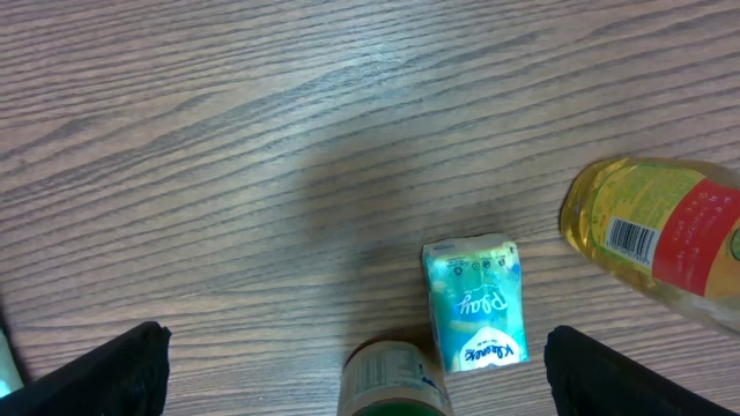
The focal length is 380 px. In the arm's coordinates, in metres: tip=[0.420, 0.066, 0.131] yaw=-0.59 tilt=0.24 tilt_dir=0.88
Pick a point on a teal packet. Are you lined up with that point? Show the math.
Teal packet: at (471, 265)
Where the gripper would land: (362, 220)
Error right in the picture ~ 0.060 m
Error up in the picture ~ -0.018 m
Picture right, in the arm's axes = (cos(yaw), sin(yaw)) = (cos(-0.59), sin(-0.59)) = (0.831, -0.556)
Picture up, in the arm's axes = (-sin(yaw), cos(yaw)) = (0.556, 0.831)
Move = error right * picture right + error up * picture up = 0.060 * (0.831, -0.556) + (-0.018) * (0.556, 0.831) = (0.040, -0.048) m
New position = tip + move = (0.420, 0.066) + (0.040, -0.048) = (0.460, 0.018) m
Distance to move = sqrt(0.040**2 + (-0.048)**2) = 0.062 m
Lined up (within 0.02 m)? 0.062 >= 0.02, so no
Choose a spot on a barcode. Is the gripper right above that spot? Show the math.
Barcode: at (630, 237)
Where the gripper would land: (362, 220)
Error right in the picture ~ 0.122 m
Error up in the picture ~ 0.007 m (measured in the arm's xy plane; from this camera angle, the point appears below the landing spot)
Picture right, in the arm's axes = (cos(yaw), sin(yaw)) = (cos(-0.59), sin(-0.59)) = (0.831, -0.556)
Picture up, in the arm's axes = (-sin(yaw), cos(yaw)) = (0.556, 0.831)
Move = error right * picture right + error up * picture up = 0.122 * (0.831, -0.556) + 0.007 * (0.556, 0.831) = (0.105, -0.062) m
New position = tip + move = (0.420, 0.066) + (0.105, -0.062) = (0.525, 0.004) m
Distance to move = sqrt(0.105**2 + (-0.062)**2) = 0.122 m
Lined up (within 0.02 m)? 0.122 >= 0.02, so no
